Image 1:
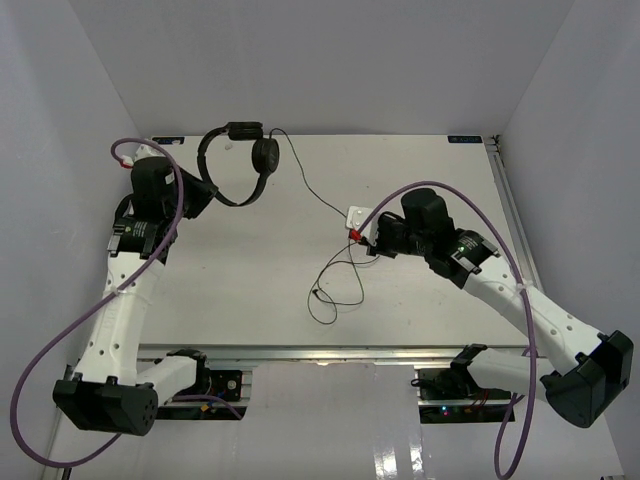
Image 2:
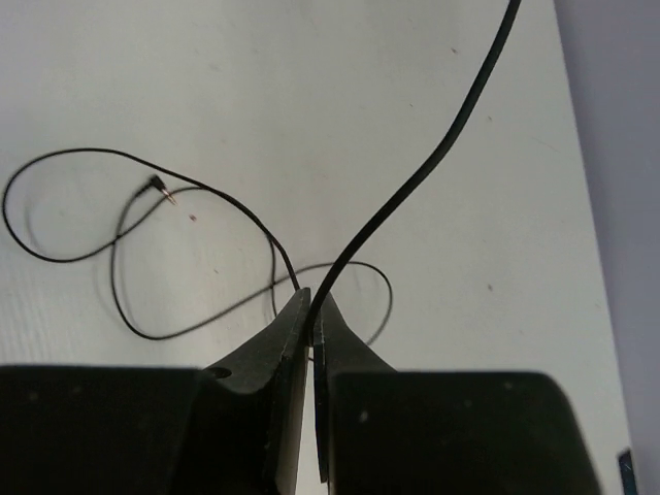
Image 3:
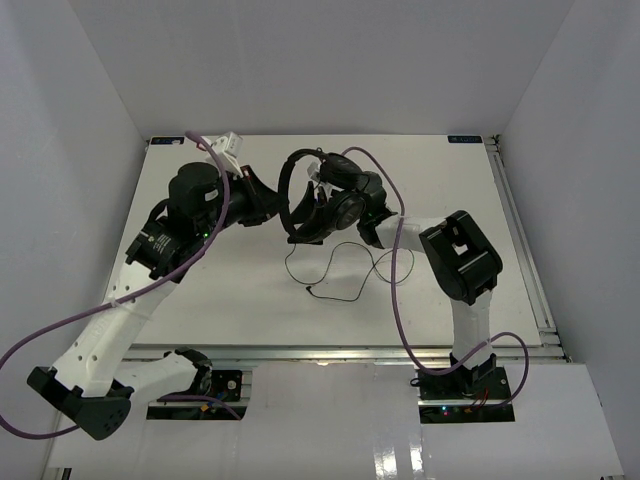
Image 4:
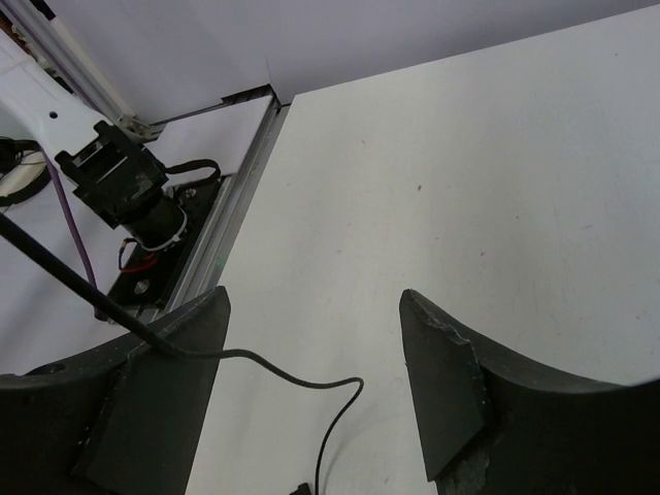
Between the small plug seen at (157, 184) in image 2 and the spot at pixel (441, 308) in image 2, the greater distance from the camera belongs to the spot at pixel (441, 308) in image 2.
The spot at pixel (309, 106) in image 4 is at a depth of 595 mm.
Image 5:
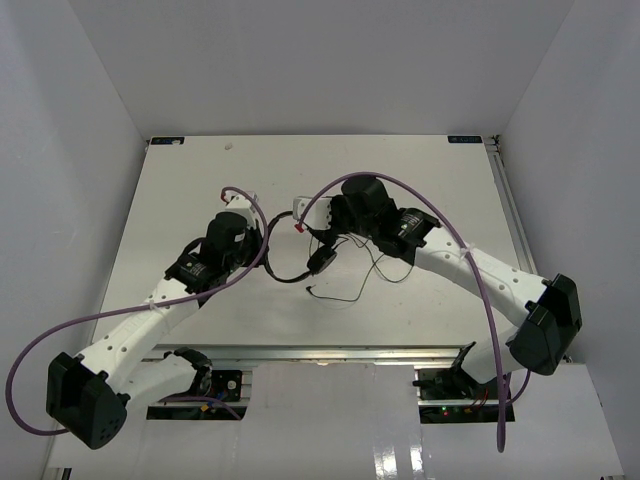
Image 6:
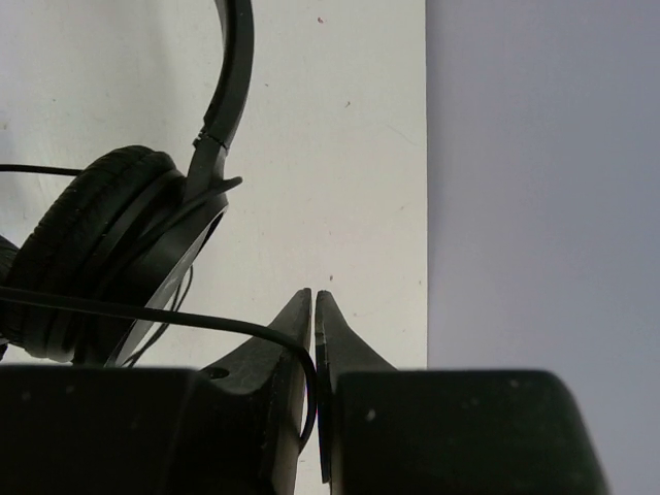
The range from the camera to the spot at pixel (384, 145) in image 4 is 472 mm.
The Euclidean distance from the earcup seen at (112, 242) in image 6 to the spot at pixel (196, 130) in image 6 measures 259 mm.
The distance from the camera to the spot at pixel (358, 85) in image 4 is 583 mm.
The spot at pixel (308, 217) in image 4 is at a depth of 440 mm.
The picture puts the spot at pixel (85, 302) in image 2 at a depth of 298 mm.
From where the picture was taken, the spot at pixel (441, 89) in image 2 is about 463 mm away.
